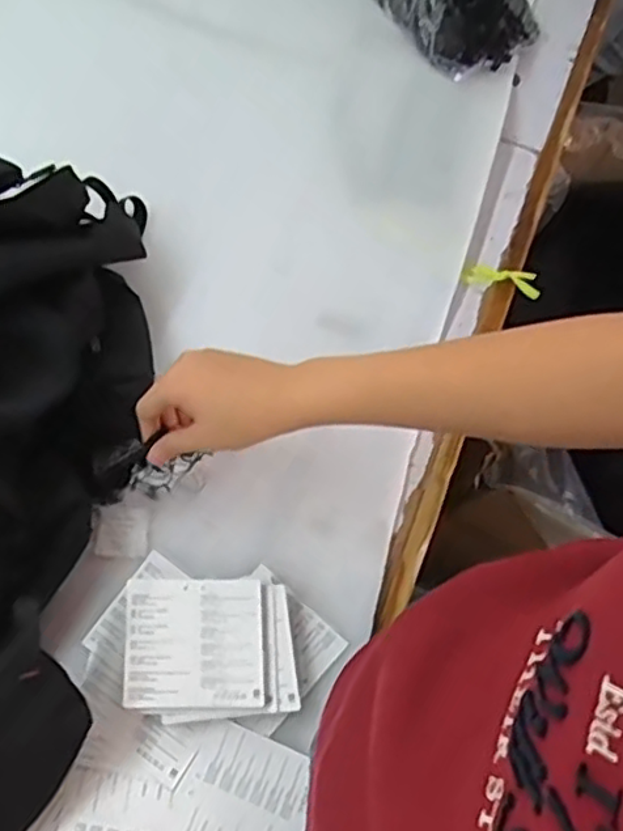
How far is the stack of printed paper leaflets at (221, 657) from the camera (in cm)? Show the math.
Opposite edges: (124, 650), (294, 650)
True span ≈ 12.7 cm
Span in the image = 294 - 124 = 170 px
Focal length ≈ 750 px
Distance from the camera = focal length × true span / span in the image = 750 × 12.7 / 170 = 56.0 cm
